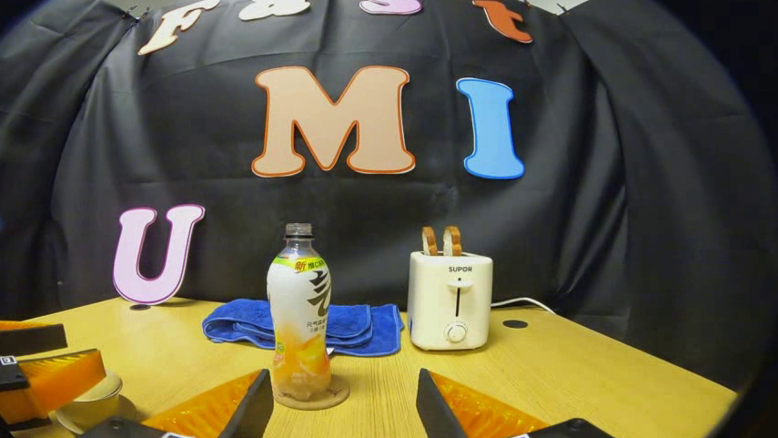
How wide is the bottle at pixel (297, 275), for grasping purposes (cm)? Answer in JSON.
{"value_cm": 5.4}
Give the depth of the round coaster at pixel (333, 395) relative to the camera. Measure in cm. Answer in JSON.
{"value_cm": 28.5}
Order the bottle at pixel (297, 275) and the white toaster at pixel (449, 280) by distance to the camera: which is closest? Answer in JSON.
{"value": "bottle"}
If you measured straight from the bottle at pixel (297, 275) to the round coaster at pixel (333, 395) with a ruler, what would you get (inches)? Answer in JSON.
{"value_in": 6.4}
